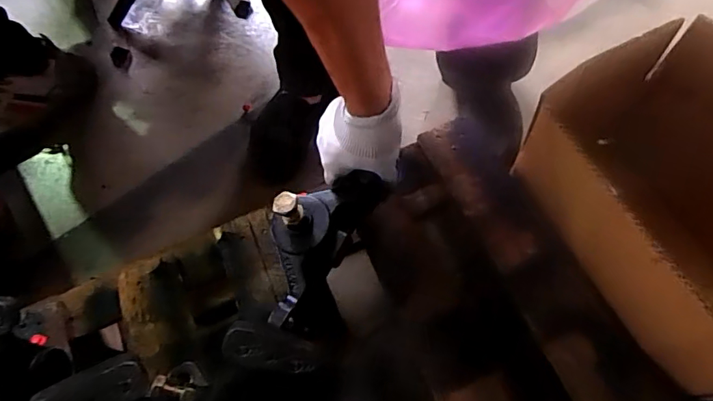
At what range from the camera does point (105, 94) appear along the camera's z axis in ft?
2.819

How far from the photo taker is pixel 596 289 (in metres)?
0.578

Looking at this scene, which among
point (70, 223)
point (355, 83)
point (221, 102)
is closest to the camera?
point (355, 83)

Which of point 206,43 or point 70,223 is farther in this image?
point 206,43

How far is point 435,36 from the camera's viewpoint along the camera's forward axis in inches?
24.30

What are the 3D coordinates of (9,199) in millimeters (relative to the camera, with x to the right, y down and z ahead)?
(-564, -3, 770)

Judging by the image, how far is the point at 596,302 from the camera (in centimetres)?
57.1

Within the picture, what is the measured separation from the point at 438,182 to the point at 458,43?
180mm

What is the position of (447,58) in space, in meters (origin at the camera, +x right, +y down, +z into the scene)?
(0.146, -0.231, 0.785)

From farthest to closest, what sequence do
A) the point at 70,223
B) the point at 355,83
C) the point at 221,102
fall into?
the point at 221,102 > the point at 70,223 > the point at 355,83

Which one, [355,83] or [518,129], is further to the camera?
[518,129]

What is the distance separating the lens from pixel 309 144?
0.778 m

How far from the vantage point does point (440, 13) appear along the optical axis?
613 millimetres

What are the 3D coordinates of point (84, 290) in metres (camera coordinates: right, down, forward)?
(-0.347, 0.113, 0.613)

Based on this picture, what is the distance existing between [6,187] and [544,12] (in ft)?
2.741

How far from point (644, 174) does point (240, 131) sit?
2.065 ft

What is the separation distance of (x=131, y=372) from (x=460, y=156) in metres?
0.458

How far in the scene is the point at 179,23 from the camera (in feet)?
3.059

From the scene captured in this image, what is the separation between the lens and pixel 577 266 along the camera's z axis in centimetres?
58.2

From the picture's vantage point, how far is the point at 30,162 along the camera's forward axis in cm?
80.8

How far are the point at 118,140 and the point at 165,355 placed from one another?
42.9 cm

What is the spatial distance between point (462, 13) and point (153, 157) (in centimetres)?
55.0

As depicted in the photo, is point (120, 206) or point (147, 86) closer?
point (120, 206)
